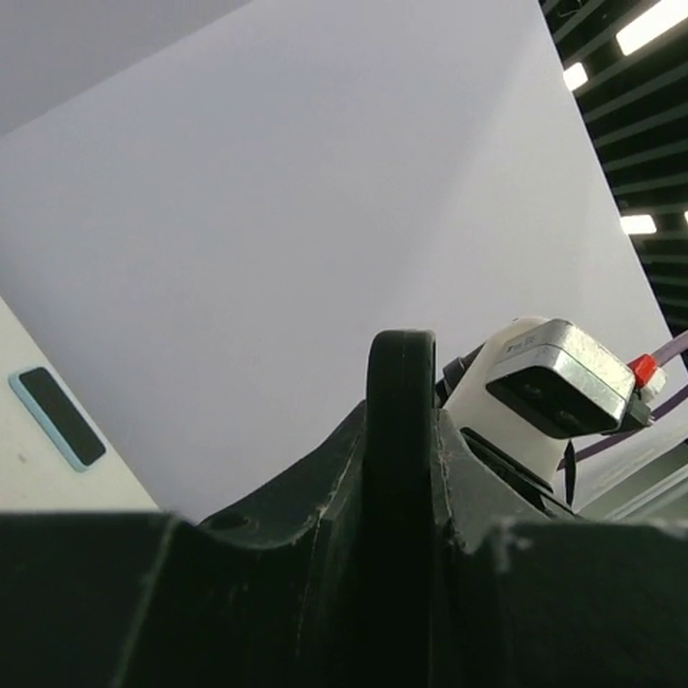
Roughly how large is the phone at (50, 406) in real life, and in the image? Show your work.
True span ~ 14.9 cm
Edge pixels: (23, 371), (94, 463)
Apparent span = sqrt((94 - 23)**2 + (463 - 371)**2) = 116 px
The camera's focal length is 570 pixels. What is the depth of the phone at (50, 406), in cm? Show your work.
Distance = focal length * true span / apparent span = 570 * 14.9 / 116 = 73.2 cm
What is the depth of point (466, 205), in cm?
95.5
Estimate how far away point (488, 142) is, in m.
0.942
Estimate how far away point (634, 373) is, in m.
0.208
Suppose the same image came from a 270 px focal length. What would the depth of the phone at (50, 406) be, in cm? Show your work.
Distance = focal length * true span / apparent span = 270 * 14.9 / 116 = 34.7 cm
